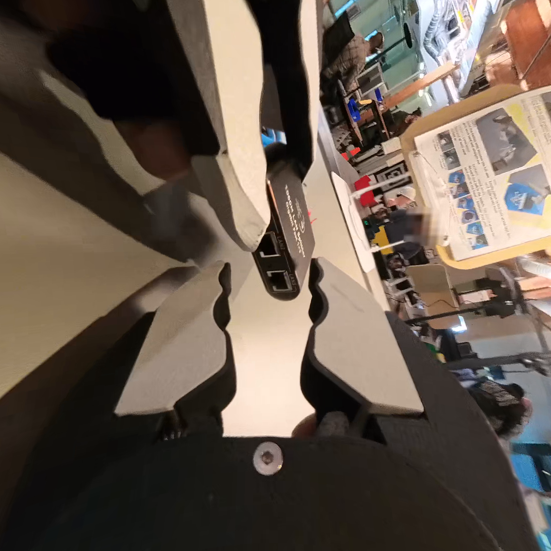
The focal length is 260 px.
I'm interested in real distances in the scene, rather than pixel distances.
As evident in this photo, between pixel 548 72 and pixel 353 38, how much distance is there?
9.633ft

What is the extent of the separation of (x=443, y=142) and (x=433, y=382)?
656mm

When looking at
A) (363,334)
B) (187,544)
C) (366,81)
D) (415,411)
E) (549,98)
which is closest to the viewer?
(187,544)

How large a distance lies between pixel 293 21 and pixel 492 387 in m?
3.845

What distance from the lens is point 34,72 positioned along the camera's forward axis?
0.357 feet

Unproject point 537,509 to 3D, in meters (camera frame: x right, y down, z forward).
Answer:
(2.016, 1.808, 1.969)

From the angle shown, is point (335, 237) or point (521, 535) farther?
point (335, 237)

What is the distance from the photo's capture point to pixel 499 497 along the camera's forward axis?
0.155ft

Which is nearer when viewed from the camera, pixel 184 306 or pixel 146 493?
pixel 146 493

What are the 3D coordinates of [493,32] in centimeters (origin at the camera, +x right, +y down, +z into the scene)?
(323.1, -359.3, 393.7)

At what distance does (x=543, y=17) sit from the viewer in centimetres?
365.6

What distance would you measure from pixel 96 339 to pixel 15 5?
144mm

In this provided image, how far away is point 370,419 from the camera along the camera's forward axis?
61 millimetres

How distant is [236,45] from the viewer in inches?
2.97

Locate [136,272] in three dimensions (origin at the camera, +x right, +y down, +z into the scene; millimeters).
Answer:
(-65, -1, 120)

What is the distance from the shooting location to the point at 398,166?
2.661m

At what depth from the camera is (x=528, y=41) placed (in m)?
3.899

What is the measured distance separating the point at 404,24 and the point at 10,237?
7.299 metres

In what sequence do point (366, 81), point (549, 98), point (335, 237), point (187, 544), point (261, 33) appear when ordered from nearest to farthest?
point (187, 544)
point (261, 33)
point (335, 237)
point (549, 98)
point (366, 81)

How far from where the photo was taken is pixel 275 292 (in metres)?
0.148

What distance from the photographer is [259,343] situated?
18.1 centimetres
